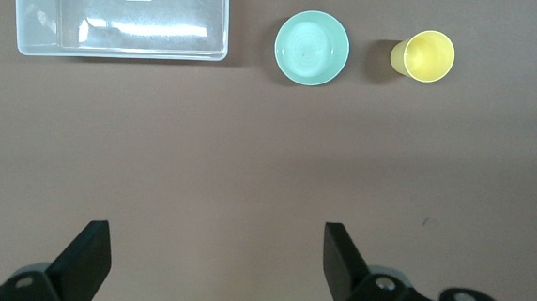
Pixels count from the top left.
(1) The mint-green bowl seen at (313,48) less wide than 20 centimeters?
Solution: Yep.
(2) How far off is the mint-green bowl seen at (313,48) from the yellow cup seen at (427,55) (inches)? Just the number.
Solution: 7.3
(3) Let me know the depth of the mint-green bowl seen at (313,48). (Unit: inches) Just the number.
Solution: 24.9
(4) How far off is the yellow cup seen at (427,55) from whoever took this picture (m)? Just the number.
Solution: 0.592
